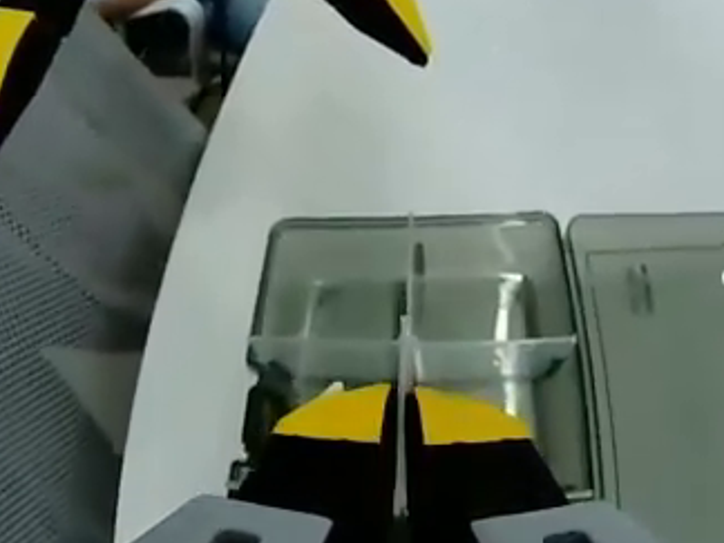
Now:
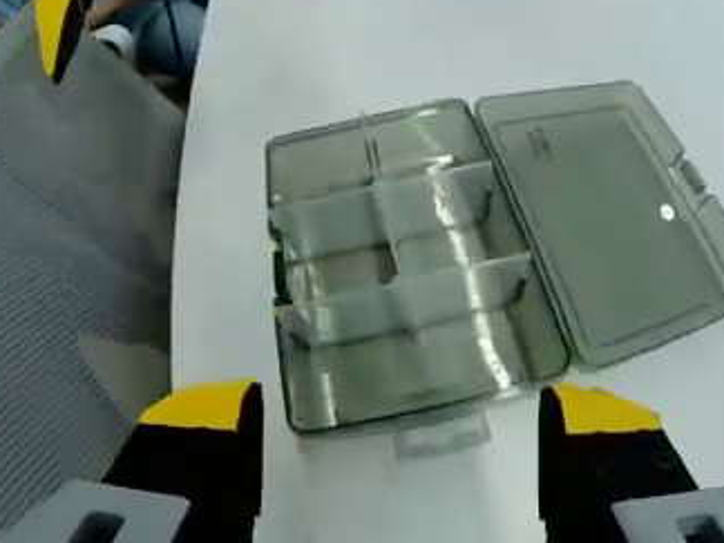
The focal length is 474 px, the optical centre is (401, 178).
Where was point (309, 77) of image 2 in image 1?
[364, 117]
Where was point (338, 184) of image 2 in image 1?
[364, 288]
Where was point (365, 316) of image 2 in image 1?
hidden
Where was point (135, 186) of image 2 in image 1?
[130, 218]
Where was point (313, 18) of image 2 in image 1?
hidden
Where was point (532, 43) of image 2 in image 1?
[648, 123]
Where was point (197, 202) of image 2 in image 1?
[196, 256]
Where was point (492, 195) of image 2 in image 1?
[562, 359]
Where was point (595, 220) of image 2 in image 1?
[684, 414]
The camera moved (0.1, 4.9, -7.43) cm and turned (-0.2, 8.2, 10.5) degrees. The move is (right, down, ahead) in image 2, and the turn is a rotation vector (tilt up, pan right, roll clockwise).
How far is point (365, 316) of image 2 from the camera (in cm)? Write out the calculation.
Match in image 1: hidden, so can't triangulate
Depth by eye ~ 21.1 cm
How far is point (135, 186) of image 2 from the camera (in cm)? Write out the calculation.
Match in image 1: (130, 218)
Lens distortion: too large to triangulate
Depth by eye ~ 29.7 cm
